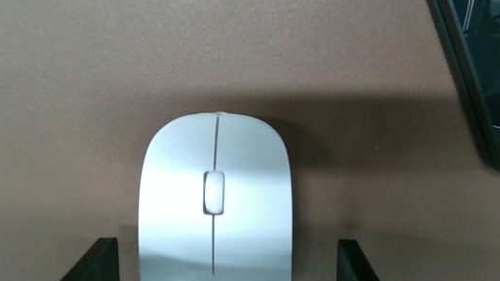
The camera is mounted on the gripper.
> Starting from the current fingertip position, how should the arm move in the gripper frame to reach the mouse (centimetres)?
left 0; up 2; back 3
